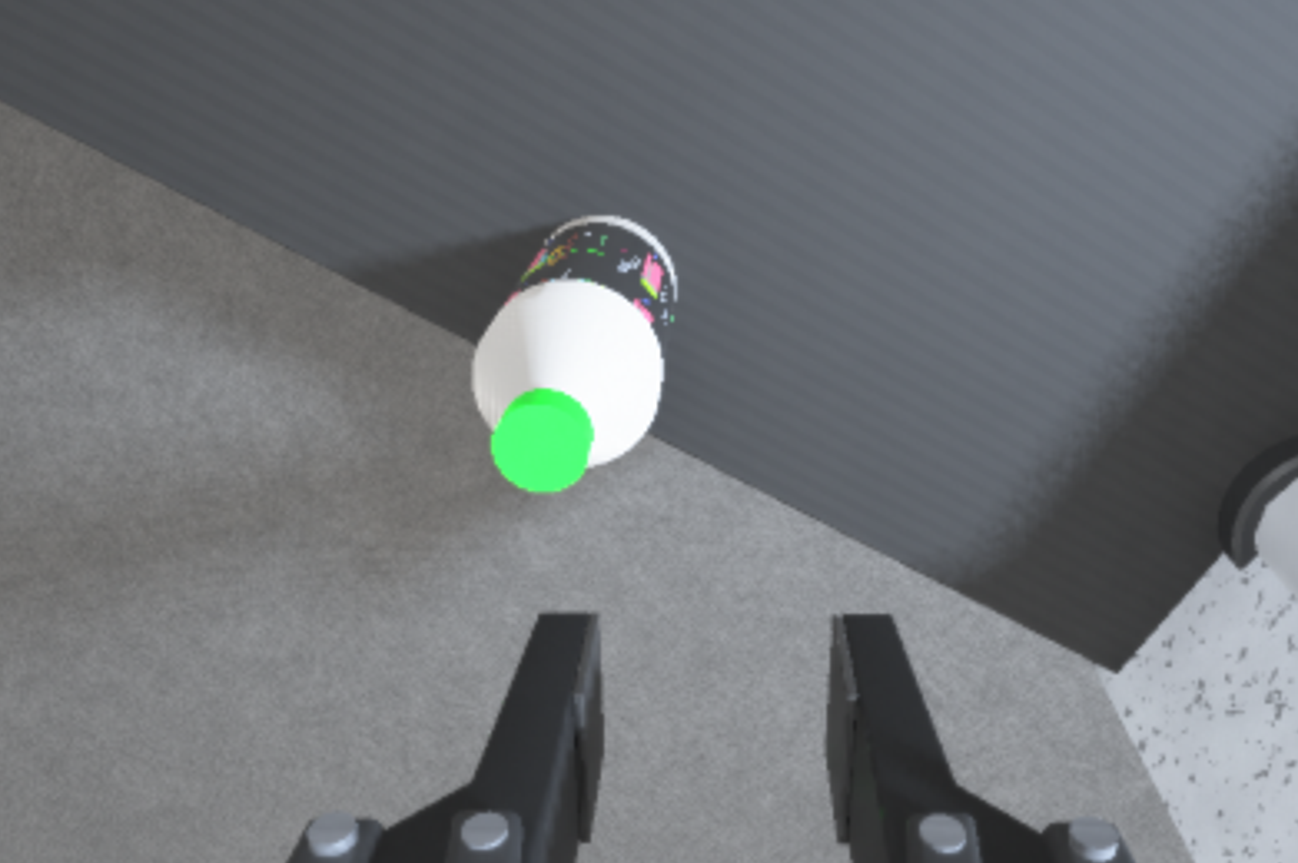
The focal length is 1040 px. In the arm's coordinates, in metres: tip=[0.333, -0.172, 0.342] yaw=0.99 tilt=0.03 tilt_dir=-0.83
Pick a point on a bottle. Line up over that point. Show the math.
Bottle: at (575, 353)
Going straight down, the gripper lands at: (724, 194)
Offset right in the image ≈ -0.048 m
Offset up in the image ≈ -0.023 m
Image right, in the arm's axes = (cos(yaw), sin(yaw)) = (cos(0.99), sin(0.99)) = (0.549, 0.836)
Image up, in the arm's axes = (-sin(yaw), cos(yaw)) = (-0.836, 0.549)
Move = offset right × image right + offset up × image up = -0.048 × (0.549, 0.836) + (-0.023) × (-0.836, 0.549) = (-0.007, -0.053) m
Goal = tip + move = (0.333, -0.172) + (-0.007, -0.053) = (0.326, -0.225) m
Distance to move = √((-0.007)² + (-0.053)²) = 0.053 m
Already lined up (within 0.02 m)? 0.053 ≥ 0.02, so no
